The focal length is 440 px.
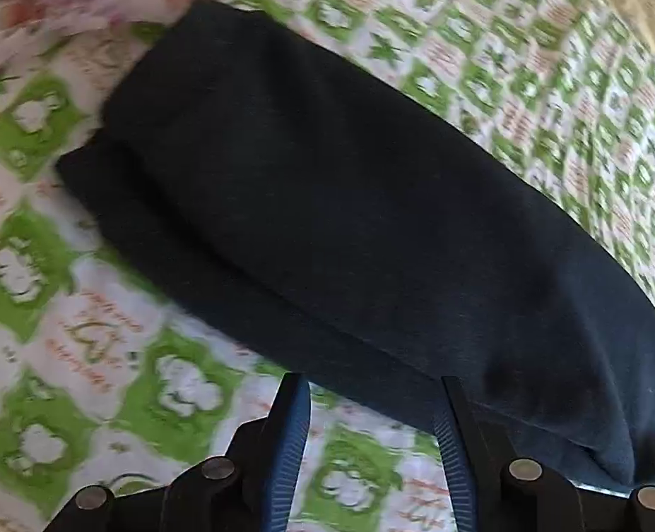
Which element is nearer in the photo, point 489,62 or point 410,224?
point 410,224

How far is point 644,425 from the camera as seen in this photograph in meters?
0.253

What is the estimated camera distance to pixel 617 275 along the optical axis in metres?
0.248

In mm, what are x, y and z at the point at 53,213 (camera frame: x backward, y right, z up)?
(-152, -113, 22)

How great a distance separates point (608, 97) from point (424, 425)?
0.408m

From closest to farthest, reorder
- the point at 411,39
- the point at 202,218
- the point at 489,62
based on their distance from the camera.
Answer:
the point at 202,218 < the point at 411,39 < the point at 489,62

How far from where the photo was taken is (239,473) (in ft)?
0.246

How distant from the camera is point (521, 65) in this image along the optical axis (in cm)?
32.9

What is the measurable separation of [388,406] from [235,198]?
0.109 metres

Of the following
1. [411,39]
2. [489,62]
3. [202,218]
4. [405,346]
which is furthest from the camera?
[489,62]

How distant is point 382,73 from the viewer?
258mm

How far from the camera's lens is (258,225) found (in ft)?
0.538

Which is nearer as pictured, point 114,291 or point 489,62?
point 114,291

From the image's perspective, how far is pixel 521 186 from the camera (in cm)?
22.7

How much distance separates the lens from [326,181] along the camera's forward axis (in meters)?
0.184

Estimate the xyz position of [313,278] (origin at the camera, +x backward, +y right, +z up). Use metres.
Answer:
(-0.175, -0.006, -0.005)

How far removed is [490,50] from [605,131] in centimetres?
16.4

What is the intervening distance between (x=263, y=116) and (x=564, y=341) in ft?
0.644

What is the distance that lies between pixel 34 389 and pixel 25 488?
0.038 metres

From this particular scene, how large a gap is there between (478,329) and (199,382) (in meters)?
0.131

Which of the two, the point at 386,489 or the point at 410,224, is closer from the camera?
the point at 386,489

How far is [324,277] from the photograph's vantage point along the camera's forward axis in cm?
17.7

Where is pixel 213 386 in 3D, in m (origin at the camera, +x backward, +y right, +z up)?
(-0.161, -0.045, -0.046)
